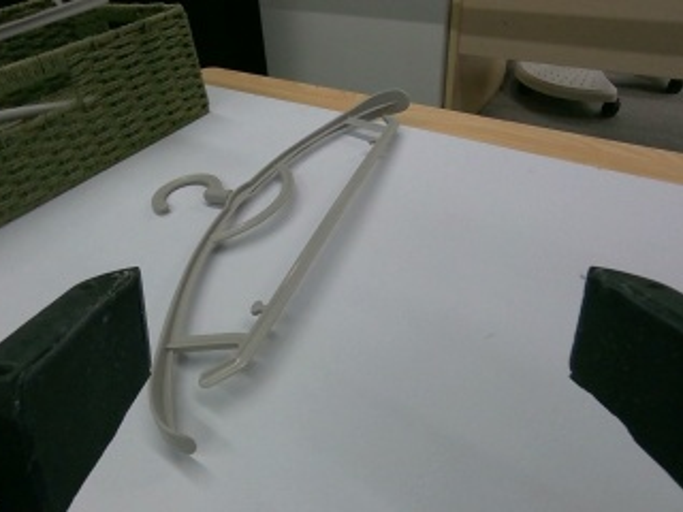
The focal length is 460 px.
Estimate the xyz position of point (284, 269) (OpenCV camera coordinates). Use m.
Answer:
(-0.041, 0.010, 0.335)

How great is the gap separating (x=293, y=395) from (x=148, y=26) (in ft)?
1.330

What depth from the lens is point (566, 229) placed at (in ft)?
1.153

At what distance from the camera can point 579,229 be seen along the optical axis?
35.1cm

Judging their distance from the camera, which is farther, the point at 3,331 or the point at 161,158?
the point at 161,158

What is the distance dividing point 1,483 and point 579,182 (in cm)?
42.5

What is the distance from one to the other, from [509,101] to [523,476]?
186.9cm

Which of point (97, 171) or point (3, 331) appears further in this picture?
point (97, 171)

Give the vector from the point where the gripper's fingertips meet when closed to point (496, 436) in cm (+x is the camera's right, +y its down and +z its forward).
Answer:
(7.4, 8.1, 12.1)

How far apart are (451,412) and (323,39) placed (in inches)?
62.42

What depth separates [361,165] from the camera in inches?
15.85

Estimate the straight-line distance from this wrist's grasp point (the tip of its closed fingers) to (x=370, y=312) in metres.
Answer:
0.190

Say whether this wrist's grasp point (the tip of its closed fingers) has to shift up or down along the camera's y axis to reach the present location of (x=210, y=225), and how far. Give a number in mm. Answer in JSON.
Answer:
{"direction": "up", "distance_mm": 35}

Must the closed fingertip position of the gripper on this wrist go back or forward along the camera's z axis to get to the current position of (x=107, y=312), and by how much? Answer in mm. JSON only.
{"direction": "back", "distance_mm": 37}

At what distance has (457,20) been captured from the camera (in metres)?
1.394

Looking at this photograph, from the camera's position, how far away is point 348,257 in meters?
0.342

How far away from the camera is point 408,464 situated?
225 millimetres

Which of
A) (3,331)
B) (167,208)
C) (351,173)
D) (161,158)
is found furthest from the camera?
(161,158)

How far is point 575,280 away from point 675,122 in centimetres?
170.5

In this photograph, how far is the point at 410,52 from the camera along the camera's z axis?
1.486 meters

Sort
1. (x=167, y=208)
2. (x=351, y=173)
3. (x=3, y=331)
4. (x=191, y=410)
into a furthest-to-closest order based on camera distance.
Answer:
(x=351, y=173) > (x=167, y=208) > (x=3, y=331) > (x=191, y=410)

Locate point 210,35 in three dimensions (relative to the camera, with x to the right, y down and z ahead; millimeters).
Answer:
(-414, -696, 1433)

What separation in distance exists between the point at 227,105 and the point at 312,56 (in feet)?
3.949

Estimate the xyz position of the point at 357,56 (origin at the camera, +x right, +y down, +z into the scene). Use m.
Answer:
(0.053, -0.676, 1.571)

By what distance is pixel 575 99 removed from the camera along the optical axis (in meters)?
1.693

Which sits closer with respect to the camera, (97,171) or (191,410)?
(191,410)

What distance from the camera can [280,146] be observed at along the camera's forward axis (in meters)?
0.477
